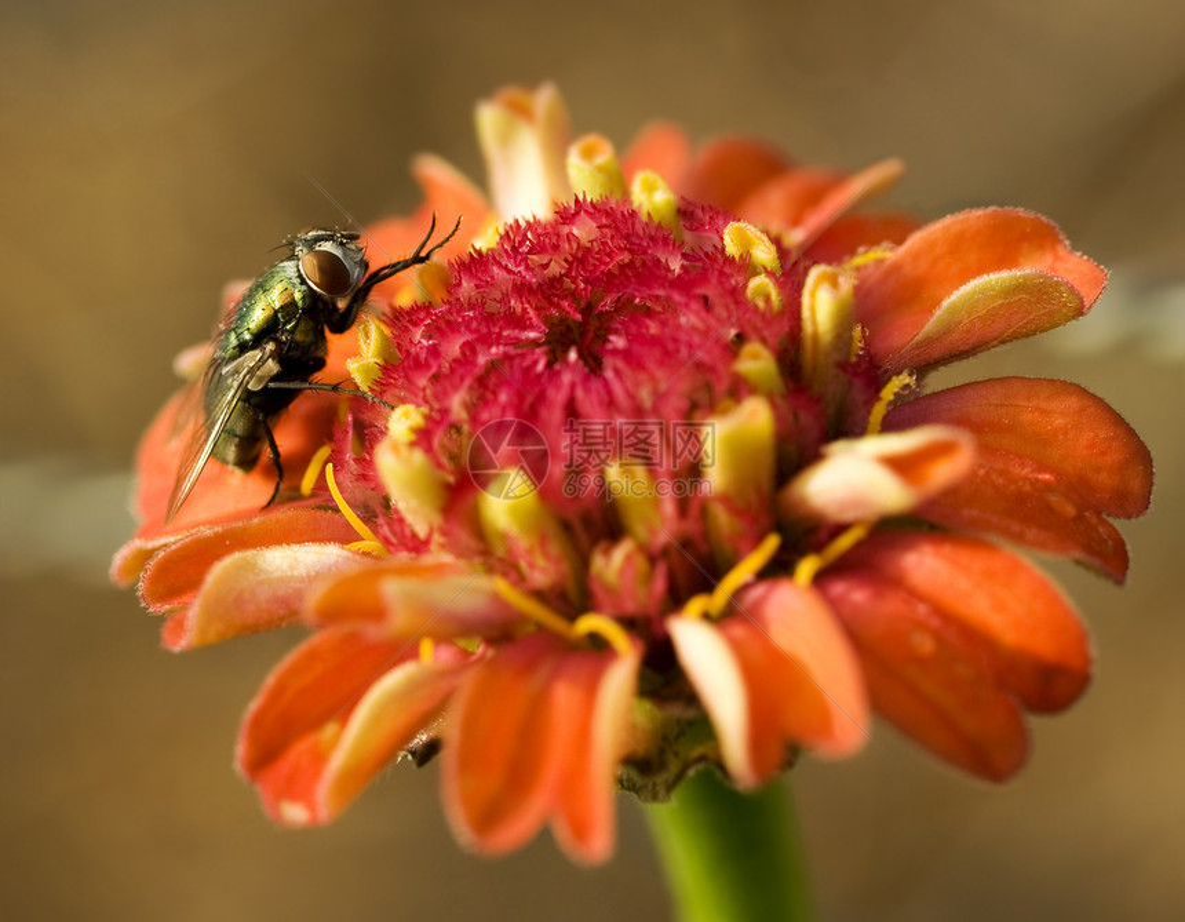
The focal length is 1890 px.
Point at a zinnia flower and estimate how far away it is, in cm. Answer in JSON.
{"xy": [659, 492], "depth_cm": 6.2}
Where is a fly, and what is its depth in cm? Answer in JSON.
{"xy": [281, 349], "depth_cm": 7.5}
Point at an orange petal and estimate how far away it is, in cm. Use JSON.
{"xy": [1039, 466], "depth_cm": 6.4}
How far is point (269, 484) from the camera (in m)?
0.07
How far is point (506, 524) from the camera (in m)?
0.06
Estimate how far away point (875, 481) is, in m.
0.06
